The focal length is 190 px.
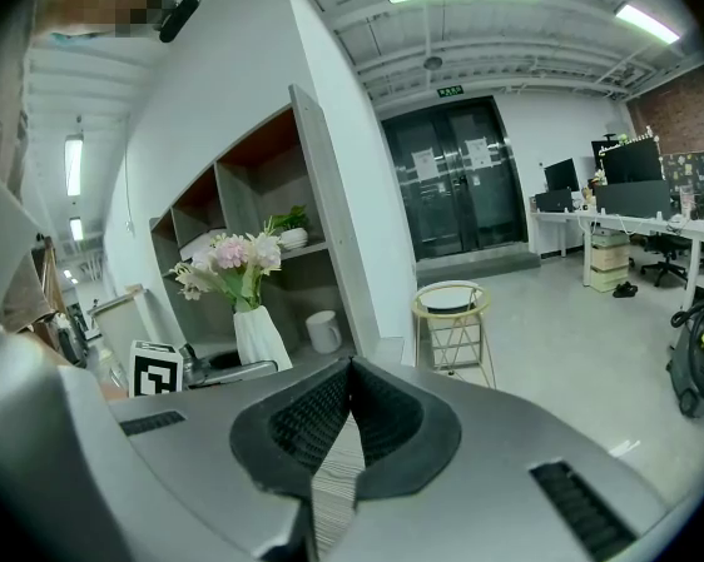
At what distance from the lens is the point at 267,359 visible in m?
0.243

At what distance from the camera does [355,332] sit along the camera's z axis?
1.195ft

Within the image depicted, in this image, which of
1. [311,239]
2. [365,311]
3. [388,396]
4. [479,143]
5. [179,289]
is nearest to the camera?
[388,396]

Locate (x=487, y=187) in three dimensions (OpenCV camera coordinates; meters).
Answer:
(2.204, -1.479, 2.457)

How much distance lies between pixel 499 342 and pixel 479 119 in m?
3.304

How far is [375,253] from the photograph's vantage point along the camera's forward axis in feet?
1.937

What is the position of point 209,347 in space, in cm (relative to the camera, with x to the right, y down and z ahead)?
(-58.2, 28.3, 65.5)

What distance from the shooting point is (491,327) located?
1.455 meters

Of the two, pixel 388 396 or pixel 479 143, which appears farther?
pixel 479 143

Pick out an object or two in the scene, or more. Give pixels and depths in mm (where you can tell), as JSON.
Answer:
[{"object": "flowers", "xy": [232, 258], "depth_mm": 212}, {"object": "round gold side table", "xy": [454, 319]}]

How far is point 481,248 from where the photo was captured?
2792 millimetres

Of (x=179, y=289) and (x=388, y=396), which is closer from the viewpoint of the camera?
(x=388, y=396)

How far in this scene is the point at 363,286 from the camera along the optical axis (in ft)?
1.431

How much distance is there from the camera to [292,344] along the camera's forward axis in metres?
0.551

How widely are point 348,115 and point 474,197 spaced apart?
2.904m

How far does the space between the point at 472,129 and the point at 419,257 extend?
92.80 inches

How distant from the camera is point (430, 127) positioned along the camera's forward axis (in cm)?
239.6

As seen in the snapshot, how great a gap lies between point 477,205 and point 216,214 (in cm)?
340.0
